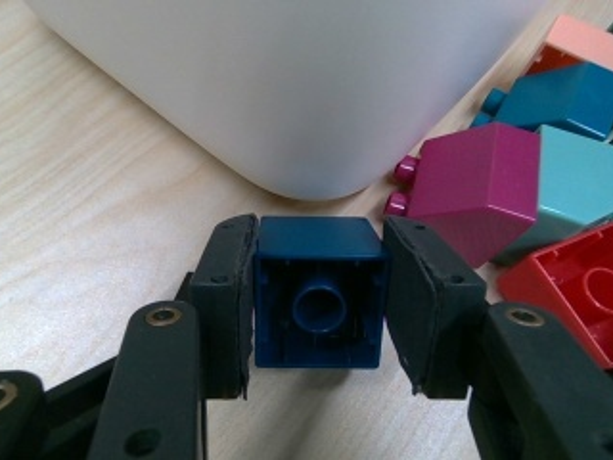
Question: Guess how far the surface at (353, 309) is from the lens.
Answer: 101mm

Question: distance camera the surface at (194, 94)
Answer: 109mm

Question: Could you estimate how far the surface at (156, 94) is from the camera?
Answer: 126mm

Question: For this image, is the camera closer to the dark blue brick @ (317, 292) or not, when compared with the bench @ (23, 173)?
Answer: yes

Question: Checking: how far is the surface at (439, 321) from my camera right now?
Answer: 75mm

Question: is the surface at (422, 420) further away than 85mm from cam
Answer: yes

